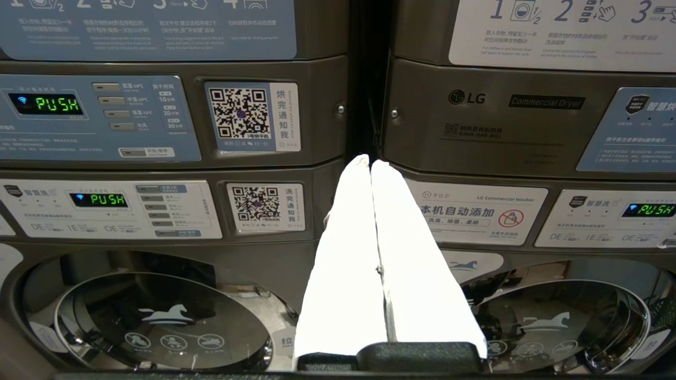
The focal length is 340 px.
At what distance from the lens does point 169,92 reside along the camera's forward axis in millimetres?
375

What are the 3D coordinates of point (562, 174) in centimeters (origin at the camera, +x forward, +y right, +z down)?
(43.5, 27.9, -2.3)

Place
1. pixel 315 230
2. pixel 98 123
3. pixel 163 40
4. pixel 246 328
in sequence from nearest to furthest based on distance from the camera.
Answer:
pixel 163 40 < pixel 98 123 < pixel 315 230 < pixel 246 328

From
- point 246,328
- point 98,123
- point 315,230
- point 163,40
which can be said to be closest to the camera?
point 163,40

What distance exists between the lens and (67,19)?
33.0cm

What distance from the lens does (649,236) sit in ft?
1.649

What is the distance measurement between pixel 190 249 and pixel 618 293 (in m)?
0.737

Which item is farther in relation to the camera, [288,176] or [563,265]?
[563,265]

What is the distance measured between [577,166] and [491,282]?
0.256 metres

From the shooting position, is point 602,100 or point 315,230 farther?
point 315,230

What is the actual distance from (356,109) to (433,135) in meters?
0.105

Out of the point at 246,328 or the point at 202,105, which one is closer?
the point at 202,105

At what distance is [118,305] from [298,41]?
618 mm

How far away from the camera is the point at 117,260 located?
22.58 inches

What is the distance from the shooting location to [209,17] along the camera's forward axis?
0.332 metres

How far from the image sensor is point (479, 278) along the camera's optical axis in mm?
571

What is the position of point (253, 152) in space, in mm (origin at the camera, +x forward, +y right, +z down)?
(430, -105, -50)

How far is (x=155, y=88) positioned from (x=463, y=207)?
403 mm

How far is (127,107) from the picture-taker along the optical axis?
0.385 meters

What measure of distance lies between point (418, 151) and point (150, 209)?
368mm

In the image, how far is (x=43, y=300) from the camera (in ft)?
2.174

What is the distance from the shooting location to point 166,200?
0.469 metres

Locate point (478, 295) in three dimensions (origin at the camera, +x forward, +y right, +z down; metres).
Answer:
(0.621, 0.248, 0.183)
